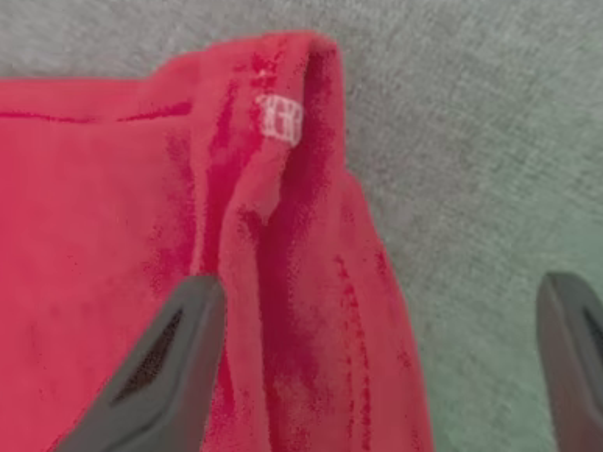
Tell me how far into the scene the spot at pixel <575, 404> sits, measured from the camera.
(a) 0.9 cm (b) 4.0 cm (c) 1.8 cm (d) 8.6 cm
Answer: d
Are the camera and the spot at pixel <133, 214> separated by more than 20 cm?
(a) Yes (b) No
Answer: b
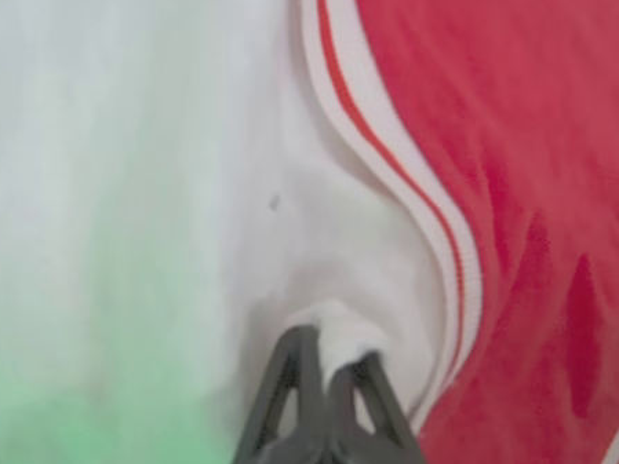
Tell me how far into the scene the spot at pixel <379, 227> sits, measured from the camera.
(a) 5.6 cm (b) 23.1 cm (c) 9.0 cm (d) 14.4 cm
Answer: d
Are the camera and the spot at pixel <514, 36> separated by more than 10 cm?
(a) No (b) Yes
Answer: b
